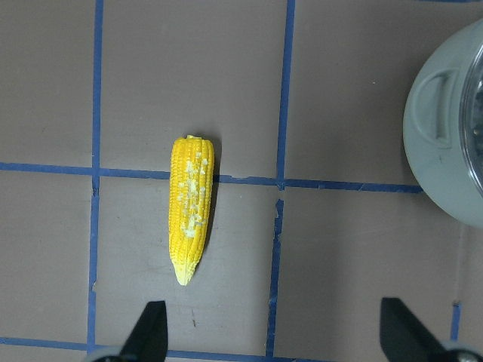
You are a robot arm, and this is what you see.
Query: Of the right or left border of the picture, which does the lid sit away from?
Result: left
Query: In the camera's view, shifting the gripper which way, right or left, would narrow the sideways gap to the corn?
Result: left
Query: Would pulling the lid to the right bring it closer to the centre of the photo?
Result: no
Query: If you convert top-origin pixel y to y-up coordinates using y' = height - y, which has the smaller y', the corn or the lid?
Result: the corn
